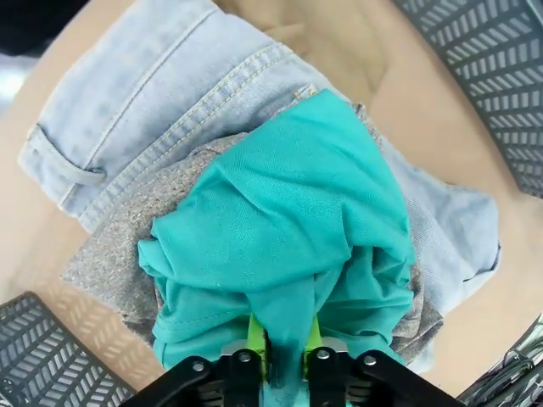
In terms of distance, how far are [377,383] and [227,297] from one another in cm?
6.6

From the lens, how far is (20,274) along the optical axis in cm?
23.2

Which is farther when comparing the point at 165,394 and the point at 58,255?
the point at 58,255

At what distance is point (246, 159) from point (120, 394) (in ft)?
0.914

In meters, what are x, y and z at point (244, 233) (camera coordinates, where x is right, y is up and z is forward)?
(-0.009, -0.010, 0.118)

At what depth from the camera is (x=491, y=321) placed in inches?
11.38

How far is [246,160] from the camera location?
11.9 centimetres

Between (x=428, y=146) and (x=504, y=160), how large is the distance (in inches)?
4.14

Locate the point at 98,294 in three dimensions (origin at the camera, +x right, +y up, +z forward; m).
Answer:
(-0.086, -0.044, 0.136)

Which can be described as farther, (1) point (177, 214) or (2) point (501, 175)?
(2) point (501, 175)

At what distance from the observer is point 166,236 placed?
121 mm

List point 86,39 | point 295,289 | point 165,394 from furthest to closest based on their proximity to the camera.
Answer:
1. point 86,39
2. point 295,289
3. point 165,394

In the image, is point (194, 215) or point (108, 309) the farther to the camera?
point (108, 309)

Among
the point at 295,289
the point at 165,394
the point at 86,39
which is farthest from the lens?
the point at 86,39

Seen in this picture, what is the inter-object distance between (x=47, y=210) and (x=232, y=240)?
21.0 centimetres

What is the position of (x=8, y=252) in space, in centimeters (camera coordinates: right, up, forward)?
(-26.1, -4.4, 22.6)

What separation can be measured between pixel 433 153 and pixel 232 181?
0.203m

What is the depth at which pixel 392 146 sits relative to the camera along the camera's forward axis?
235 millimetres

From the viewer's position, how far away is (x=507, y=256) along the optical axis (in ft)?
0.893

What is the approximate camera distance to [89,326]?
0.815 feet

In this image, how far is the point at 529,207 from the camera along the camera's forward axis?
0.264 m

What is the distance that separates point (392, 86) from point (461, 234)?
0.456 ft

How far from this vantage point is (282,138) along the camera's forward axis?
120 mm
